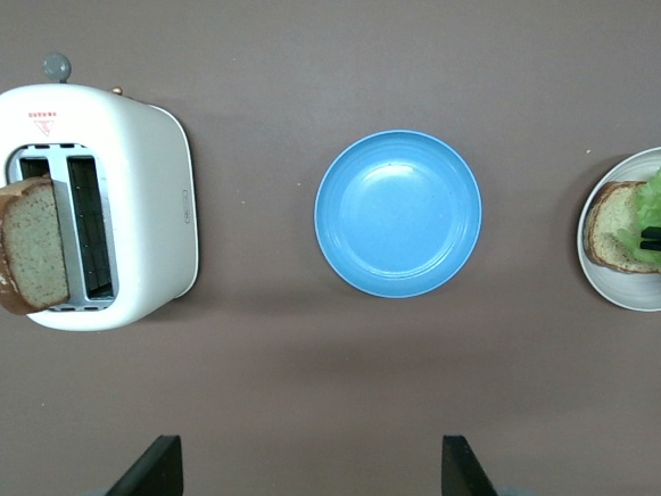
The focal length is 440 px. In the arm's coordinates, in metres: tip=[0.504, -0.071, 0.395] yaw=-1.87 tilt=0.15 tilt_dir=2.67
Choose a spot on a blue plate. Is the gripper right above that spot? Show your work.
Blue plate: at (397, 204)
Where the gripper would land: (341, 252)
Error right in the picture ≈ 0.069 m
Error up in the picture ≈ 0.058 m
Picture right, in the arm's axes = (cos(yaw), sin(yaw)) = (cos(-1.87), sin(-1.87)) = (-0.295, -0.956)
Picture up, in the arm's axes = (-sin(yaw), cos(yaw)) = (0.956, -0.295)
Move = error right · picture right + error up · picture up = 0.069 · (-0.295, -0.956) + 0.058 · (0.956, -0.295) = (0.035, -0.083) m
Target = tip + move = (0.504, -0.071) + (0.035, -0.083) = (0.539, -0.154) m
Length of the move = √(0.035² + (-0.083)²) = 0.090 m
Lined up (within 0.02 m)? 0.090 ≥ 0.02, so no
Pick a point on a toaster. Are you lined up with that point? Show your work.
Toaster: at (114, 154)
Where the gripper would land: (341, 252)
Error right in the picture ≈ -0.193 m
Error up in the picture ≈ 0.117 m
Picture right, in the arm's axes = (cos(yaw), sin(yaw)) = (cos(-1.87), sin(-1.87)) = (-0.295, -0.956)
Picture up, in the arm's axes = (-sin(yaw), cos(yaw)) = (0.956, -0.295)
Move = error right · picture right + error up · picture up = -0.193 · (-0.295, -0.956) + 0.117 · (0.956, -0.295) = (0.169, 0.150) m
Target = tip + move = (0.504, -0.071) + (0.169, 0.150) = (0.673, 0.079) m
Length of the move = √(0.169² + 0.150²) = 0.226 m
Lined up (within 0.02 m)? 0.226 ≥ 0.02, so no
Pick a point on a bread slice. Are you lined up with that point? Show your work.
Bread slice: at (15, 221)
Where the gripper would land: (341, 252)
Error right in the picture ≈ -0.247 m
Error up in the picture ≈ 0.066 m
Picture right, in the arm's axes = (cos(yaw), sin(yaw)) = (cos(-1.87), sin(-1.87)) = (-0.295, -0.956)
Picture up, in the arm's axes = (-sin(yaw), cos(yaw)) = (0.956, -0.295)
Move = error right · picture right + error up · picture up = -0.247 · (-0.295, -0.956) + 0.066 · (0.956, -0.295) = (0.136, 0.217) m
Target = tip + move = (0.504, -0.071) + (0.136, 0.217) = (0.640, 0.146) m
Length of the move = √(0.136² + 0.217²) = 0.256 m
Lined up (within 0.02 m)? 0.256 ≥ 0.02, so no
